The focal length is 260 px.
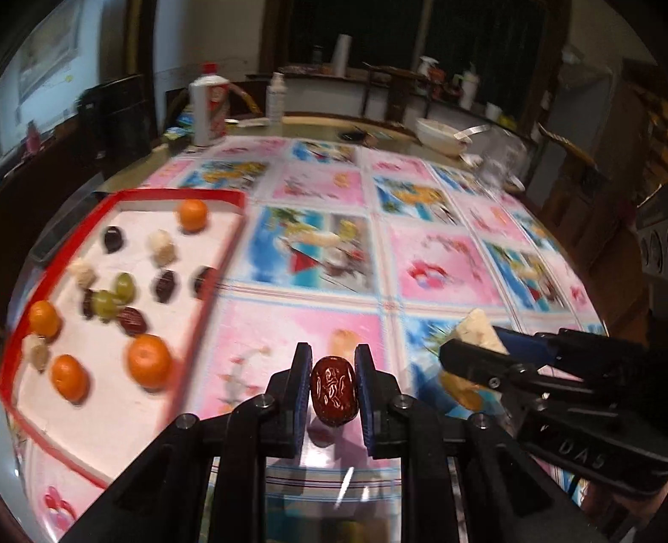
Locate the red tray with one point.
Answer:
(59, 404)

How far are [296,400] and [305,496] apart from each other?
3.66 inches

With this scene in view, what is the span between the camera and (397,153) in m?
0.55

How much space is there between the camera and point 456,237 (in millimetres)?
326

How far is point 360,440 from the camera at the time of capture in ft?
0.46

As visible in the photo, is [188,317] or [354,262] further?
[354,262]

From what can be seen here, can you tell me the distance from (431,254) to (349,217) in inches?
4.24

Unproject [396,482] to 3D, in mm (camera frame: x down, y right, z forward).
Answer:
(131, 39, 121)

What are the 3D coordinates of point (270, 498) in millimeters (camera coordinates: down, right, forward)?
(131, -37, 106)

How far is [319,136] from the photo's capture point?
0.56 metres

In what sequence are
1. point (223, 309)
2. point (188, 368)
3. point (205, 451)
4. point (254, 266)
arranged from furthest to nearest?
point (254, 266) → point (223, 309) → point (188, 368) → point (205, 451)

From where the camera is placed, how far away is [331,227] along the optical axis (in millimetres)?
295

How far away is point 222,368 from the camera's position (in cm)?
16.2

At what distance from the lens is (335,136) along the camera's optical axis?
0.58 metres

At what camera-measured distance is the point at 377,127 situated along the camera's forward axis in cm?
82.1

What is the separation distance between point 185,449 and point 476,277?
11.97 inches

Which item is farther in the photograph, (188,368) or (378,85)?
(378,85)

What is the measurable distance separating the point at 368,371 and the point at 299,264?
16.3cm
